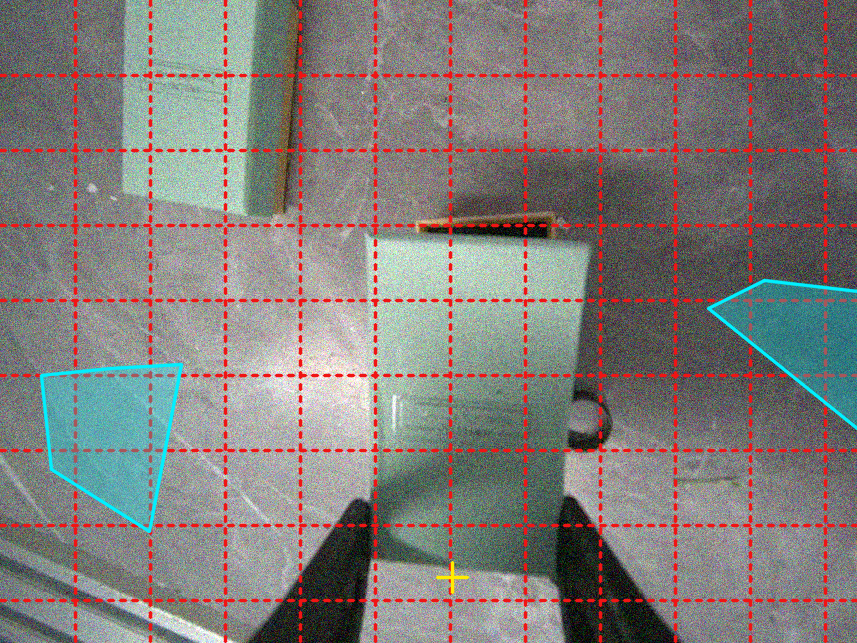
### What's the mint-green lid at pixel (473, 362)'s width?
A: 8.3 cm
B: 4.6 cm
B

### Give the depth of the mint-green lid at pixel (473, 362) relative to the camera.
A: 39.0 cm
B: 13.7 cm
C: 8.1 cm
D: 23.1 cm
C

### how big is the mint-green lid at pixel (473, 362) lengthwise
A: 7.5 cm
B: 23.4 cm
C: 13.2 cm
A

